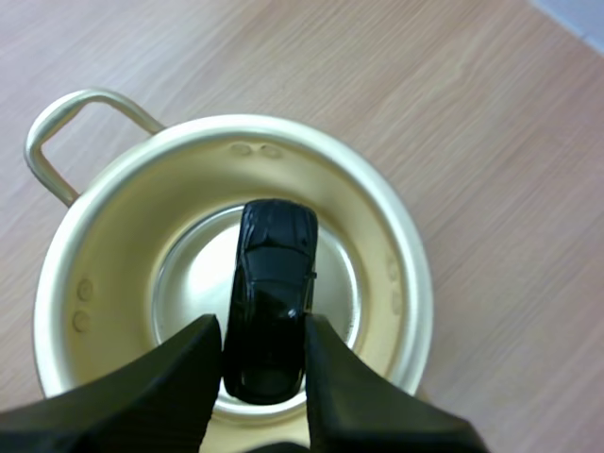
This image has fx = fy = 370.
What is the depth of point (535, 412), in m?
0.201
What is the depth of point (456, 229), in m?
0.227
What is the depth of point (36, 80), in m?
0.259
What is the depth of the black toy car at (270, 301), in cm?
11.4
